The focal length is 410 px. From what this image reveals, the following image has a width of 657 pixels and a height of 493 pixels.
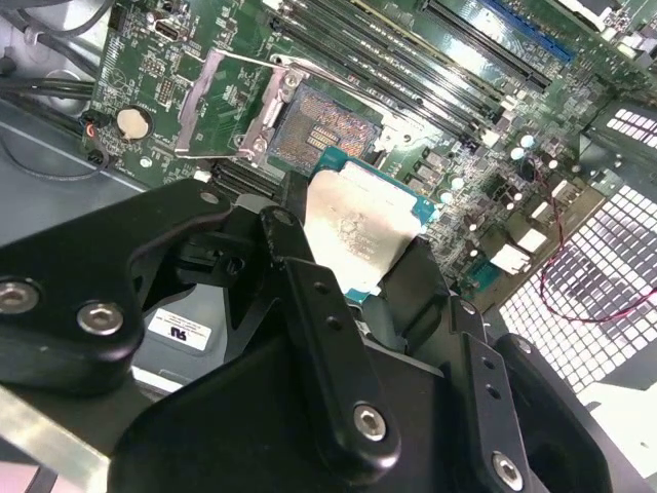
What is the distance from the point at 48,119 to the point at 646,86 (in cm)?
35.8

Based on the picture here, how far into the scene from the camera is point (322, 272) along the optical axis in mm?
92

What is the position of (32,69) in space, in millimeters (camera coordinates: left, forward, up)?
(196, 268, 117)

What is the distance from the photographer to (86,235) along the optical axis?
74 millimetres

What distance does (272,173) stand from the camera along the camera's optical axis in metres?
0.281

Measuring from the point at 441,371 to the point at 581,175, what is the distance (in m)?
0.234

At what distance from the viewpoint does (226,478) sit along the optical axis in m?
0.054

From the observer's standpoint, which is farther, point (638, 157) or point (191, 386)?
point (638, 157)

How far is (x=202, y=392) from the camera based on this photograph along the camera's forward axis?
6.3cm

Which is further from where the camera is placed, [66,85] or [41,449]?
[66,85]

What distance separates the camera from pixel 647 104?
221 millimetres

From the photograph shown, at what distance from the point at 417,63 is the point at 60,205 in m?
0.226

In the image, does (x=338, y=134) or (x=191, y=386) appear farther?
(x=338, y=134)

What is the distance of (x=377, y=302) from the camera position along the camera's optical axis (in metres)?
0.327

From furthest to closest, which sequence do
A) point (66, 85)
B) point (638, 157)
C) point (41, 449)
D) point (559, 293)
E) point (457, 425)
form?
point (66, 85)
point (559, 293)
point (638, 157)
point (457, 425)
point (41, 449)

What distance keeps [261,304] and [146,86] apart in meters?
0.221

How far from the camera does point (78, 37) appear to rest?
0.255 metres

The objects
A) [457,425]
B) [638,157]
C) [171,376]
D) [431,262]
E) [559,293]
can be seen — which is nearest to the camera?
[457,425]

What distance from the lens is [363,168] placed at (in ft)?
0.442

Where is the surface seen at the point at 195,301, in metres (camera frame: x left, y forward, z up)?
(0.075, 0.231, -0.033)

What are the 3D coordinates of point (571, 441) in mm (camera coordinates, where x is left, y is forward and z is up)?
(-54, 88, -43)

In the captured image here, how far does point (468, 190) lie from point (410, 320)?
0.180 m

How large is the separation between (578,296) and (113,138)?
1.017 feet
